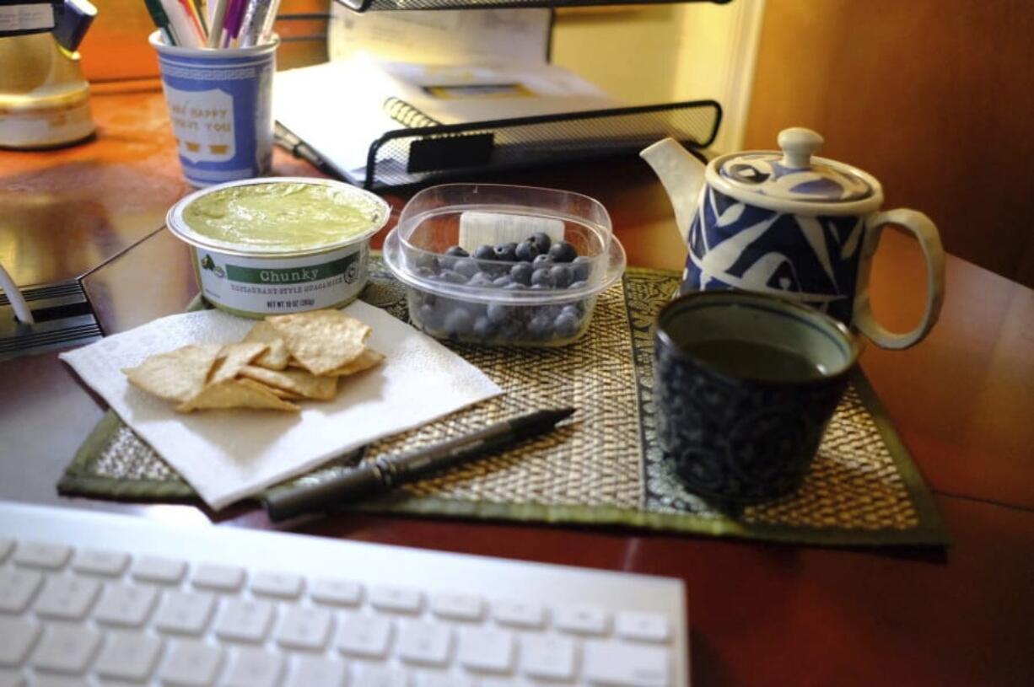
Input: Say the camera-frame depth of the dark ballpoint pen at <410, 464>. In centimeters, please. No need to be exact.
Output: 57 centimeters
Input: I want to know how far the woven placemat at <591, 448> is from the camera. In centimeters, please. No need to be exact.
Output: 60 centimeters
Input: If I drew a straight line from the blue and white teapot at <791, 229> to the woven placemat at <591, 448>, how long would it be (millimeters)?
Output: 148 millimeters
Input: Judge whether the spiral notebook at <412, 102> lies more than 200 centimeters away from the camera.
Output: Nope
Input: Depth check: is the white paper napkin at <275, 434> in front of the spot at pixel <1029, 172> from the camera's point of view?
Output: Yep
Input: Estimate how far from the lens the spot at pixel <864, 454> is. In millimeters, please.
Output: 611 millimeters
